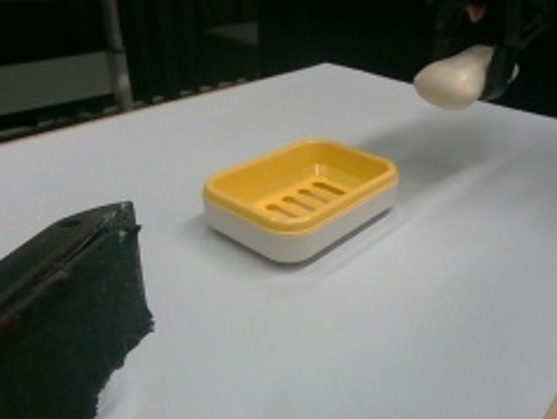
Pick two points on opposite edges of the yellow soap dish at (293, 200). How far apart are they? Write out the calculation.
Physical span ~ 13.4 cm
Edges: (223, 231), (391, 165)
Span in the image = sqrt((391 - 223)**2 + (231 - 165)**2) = 180 px
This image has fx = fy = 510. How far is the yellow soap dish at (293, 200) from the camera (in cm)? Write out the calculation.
Depth = focal length * physical span / span in the image = 510 * 13.4 / 180 = 38.0 cm
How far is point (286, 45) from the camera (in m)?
1.134
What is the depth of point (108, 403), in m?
0.229
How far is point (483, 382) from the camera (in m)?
0.251
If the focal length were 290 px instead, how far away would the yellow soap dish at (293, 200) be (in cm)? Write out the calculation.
Depth = focal length * physical span / span in the image = 290 * 13.4 / 180 = 21.6 cm
